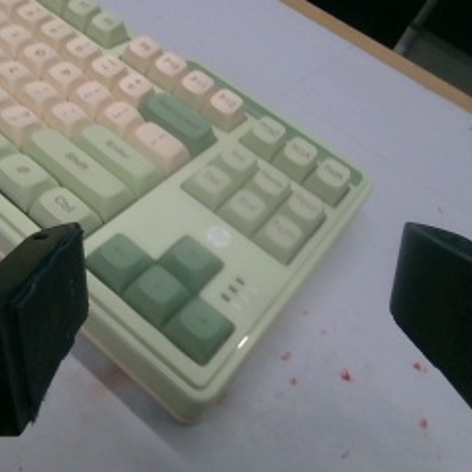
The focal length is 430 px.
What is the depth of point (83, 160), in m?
0.177
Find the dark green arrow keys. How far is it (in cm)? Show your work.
Location: (170, 286)
Opposite edges: (119, 235), (231, 333)
Apparent span = sqrt((231 - 119)^2 + (333 - 235)^2) = 149 px
Actual span: about 5.5 cm
Distance from the camera = focal length * actual span / apparent span = 430 * 5.5 / 149 = 15.9 cm
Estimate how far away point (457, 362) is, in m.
0.081
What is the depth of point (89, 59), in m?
0.219
